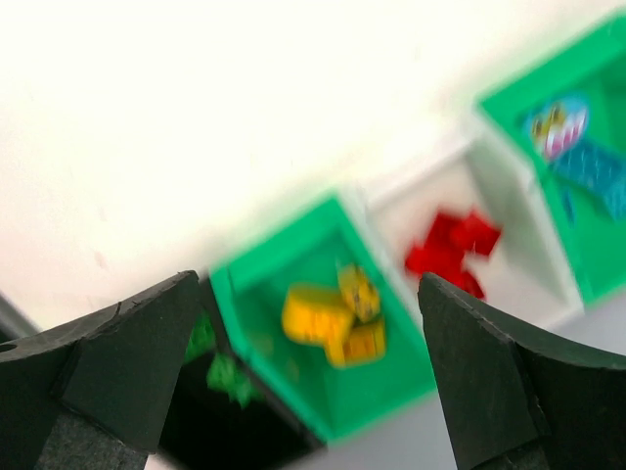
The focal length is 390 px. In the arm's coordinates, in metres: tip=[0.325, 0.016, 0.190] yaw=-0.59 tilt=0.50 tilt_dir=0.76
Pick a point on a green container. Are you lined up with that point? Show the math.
Green container: at (335, 400)
Going straight down, the gripper lands at: (290, 173)
Gap right in the image ≈ 0.035 m
Gap up in the image ≈ -0.208 m
Image right, in the arm's axes = (cos(yaw), sin(yaw)) = (cos(-0.59), sin(-0.59)) = (0.831, -0.556)
Image up, in the arm's axes = (-sin(yaw), cos(yaw)) = (0.556, 0.831)
Move = gap right * image right + gap up * image up = 0.035 * (0.831, -0.556) + (-0.208) * (0.556, 0.831) = (-0.087, -0.192) m
New position = tip + move = (0.325, 0.016) + (-0.087, -0.192) = (0.238, -0.176) m
Length of the move = sqrt((-0.087)^2 + (-0.192)^2) = 0.211 m
Lined up (within 0.02 m)? 0.211 >= 0.02, so no
